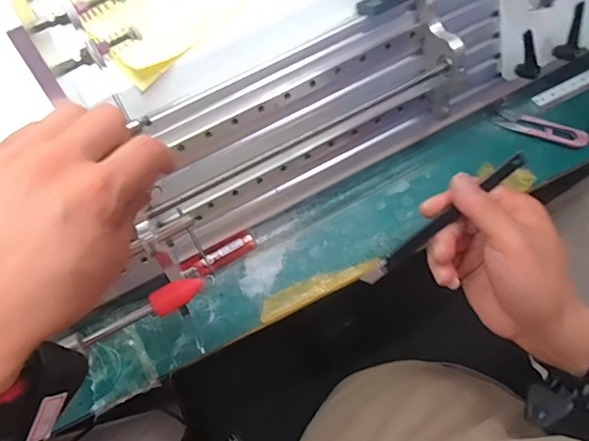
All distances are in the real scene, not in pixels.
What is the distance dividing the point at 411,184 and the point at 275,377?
0.293 metres

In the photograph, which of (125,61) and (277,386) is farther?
(277,386)

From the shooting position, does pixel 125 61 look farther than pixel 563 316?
Yes

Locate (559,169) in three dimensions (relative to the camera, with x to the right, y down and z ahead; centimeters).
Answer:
(27.5, -5.2, 52.0)

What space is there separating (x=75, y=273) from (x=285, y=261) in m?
0.270

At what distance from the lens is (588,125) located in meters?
0.531

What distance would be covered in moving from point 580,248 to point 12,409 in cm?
204.7

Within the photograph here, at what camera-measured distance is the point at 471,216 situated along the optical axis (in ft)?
1.175

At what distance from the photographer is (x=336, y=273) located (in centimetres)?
48.7

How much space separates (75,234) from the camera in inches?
9.35

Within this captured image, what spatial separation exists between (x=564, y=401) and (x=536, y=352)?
38 mm

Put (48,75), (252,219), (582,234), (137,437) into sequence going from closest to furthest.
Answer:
(48,75), (252,219), (137,437), (582,234)

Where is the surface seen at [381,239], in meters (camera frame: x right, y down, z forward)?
(0.089, 0.020, 0.497)

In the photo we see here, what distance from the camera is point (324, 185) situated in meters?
0.511

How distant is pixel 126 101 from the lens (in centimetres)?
39.2

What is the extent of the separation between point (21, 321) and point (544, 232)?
13.12 inches

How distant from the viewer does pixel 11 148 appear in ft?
0.831

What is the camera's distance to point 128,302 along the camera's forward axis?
47.2cm

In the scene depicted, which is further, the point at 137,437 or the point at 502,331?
the point at 137,437

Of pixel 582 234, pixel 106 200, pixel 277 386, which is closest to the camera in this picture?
pixel 106 200

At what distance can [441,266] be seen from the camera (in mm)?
365

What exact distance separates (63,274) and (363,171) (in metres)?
0.350

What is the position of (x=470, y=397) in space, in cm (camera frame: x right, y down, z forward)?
(16.8, 17.0, 46.2)
